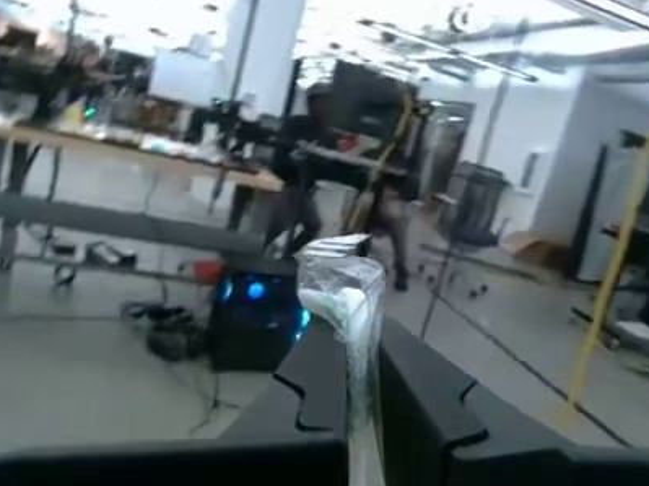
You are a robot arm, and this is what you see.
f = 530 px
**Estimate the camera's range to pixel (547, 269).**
5.52 metres

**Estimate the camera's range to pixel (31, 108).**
2.32 metres

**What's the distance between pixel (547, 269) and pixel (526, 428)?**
5.92 metres

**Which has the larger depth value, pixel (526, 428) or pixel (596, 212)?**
pixel (596, 212)

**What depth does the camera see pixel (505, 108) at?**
4.89 metres

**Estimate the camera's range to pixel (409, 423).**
0.07 metres

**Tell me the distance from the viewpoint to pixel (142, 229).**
2.24 metres

